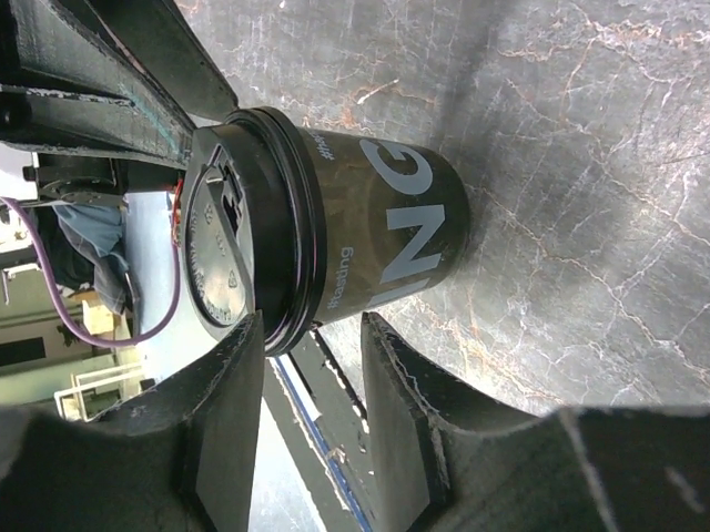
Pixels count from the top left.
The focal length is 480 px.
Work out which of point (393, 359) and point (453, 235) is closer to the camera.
point (393, 359)
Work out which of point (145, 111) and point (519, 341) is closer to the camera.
point (145, 111)
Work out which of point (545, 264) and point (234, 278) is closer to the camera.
point (234, 278)
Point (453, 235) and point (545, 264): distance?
3.6 centimeters
